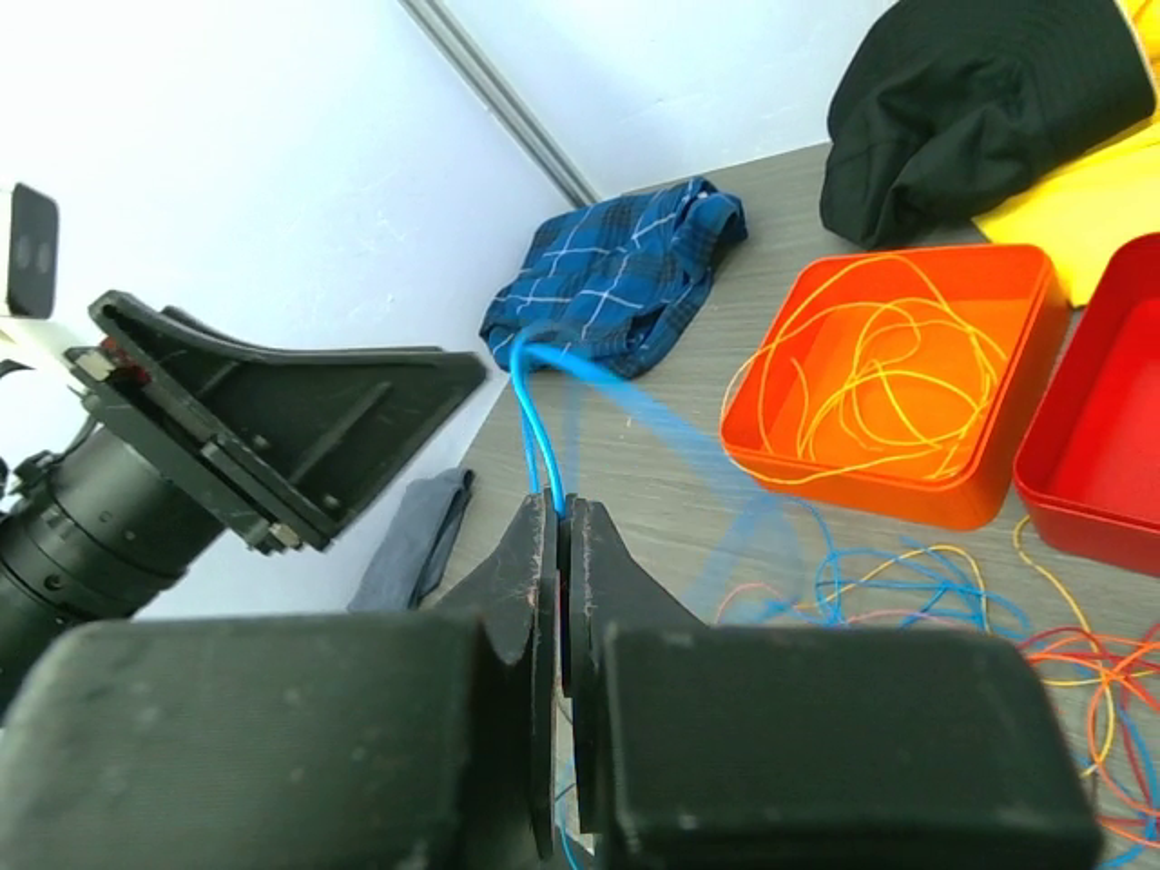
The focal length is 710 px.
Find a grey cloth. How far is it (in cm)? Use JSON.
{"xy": [405, 571], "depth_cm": 75.9}
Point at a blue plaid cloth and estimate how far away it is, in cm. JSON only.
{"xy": [613, 276], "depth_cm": 79.4}
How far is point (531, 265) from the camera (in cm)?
94.1
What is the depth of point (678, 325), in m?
0.723
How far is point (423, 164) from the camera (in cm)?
86.5
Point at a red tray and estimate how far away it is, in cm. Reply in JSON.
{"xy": [1090, 454], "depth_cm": 40.8}
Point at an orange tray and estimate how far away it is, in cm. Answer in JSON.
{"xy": [1005, 290], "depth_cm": 49.5}
